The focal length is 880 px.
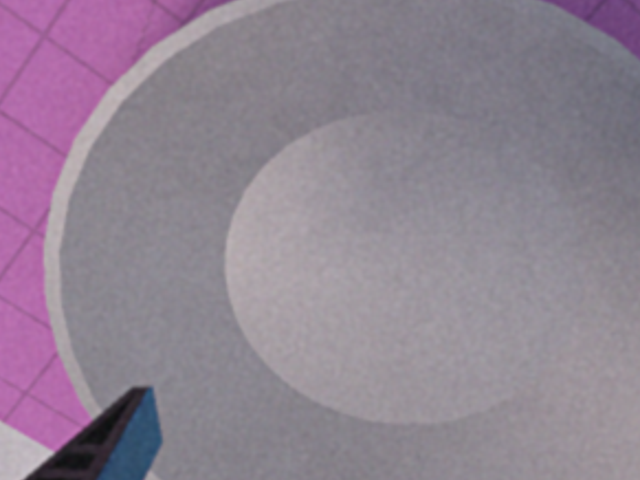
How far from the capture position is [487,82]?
165 millimetres

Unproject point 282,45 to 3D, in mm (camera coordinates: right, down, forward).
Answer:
(-7, -36, 163)

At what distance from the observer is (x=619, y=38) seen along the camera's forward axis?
0.167 meters

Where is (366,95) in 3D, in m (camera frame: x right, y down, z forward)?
(0.009, -0.029, 0.175)

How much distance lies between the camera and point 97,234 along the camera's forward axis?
18.6 centimetres

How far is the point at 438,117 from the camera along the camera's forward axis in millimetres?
177

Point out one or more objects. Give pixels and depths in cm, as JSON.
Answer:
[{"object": "plate", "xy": [399, 271], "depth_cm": 19.5}]

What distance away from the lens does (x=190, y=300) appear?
202 mm

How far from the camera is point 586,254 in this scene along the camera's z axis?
0.186 metres

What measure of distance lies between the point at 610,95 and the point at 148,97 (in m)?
0.086

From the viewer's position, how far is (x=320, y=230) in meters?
0.193

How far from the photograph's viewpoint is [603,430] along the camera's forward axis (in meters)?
0.195
